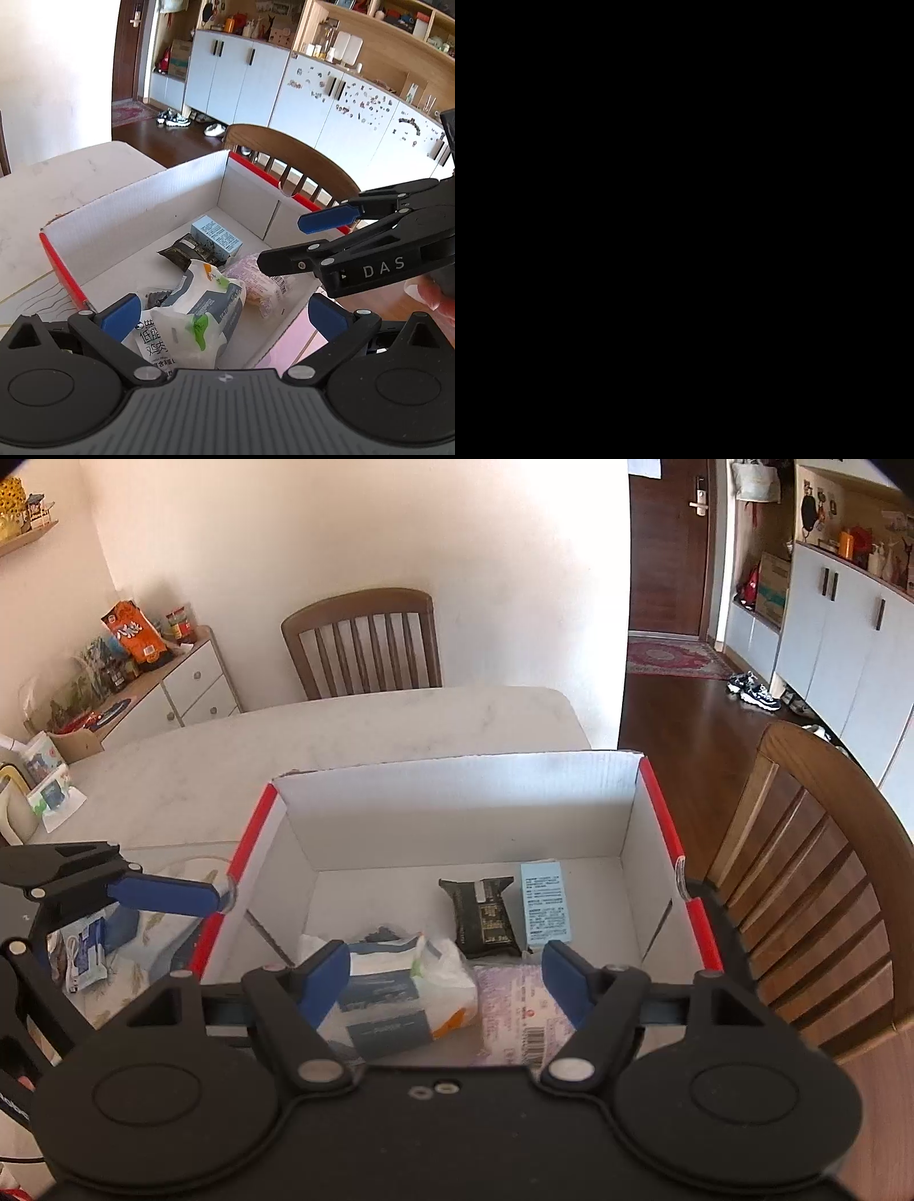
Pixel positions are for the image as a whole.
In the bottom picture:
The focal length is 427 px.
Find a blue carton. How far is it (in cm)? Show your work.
Location: (546, 907)
Edge pixels: (523, 907), (566, 902)
Size in pixels = √((566 - 523)² + (907 - 902)²) = 43 px
Real size ≈ 3.1 cm
Depth = focal length · real size / size in pixels = 427 · 3.1 / 43 = 30.8 cm
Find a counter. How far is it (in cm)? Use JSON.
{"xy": [343, 733], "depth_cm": 54.6}
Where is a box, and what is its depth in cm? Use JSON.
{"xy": [458, 802], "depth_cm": 31.6}
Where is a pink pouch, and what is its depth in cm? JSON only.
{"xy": [526, 1016], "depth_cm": 22.6}
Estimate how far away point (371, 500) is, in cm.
82.9
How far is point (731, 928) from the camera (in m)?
0.60
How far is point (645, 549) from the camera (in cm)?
200.7
